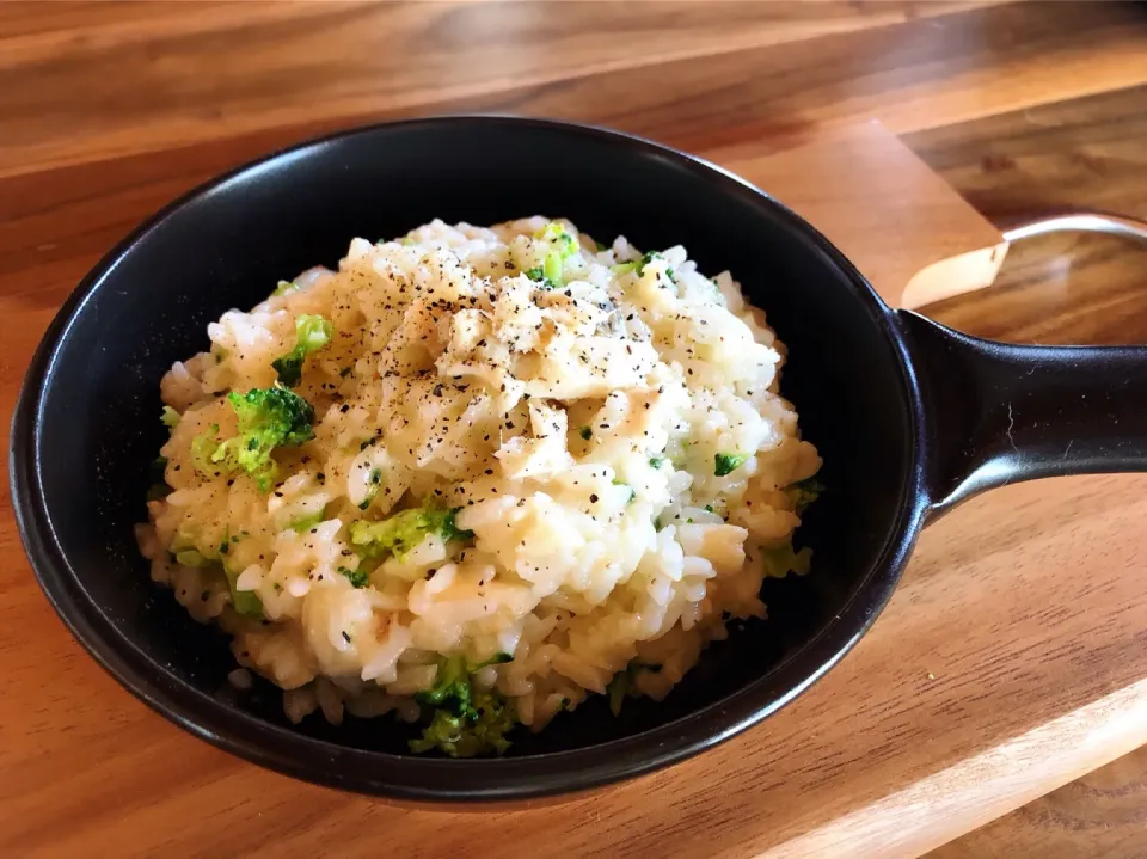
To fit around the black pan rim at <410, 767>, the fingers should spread 147 millimetres.
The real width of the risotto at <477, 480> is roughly 132 millimetres.
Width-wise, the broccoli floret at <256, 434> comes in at 18 millimetres.
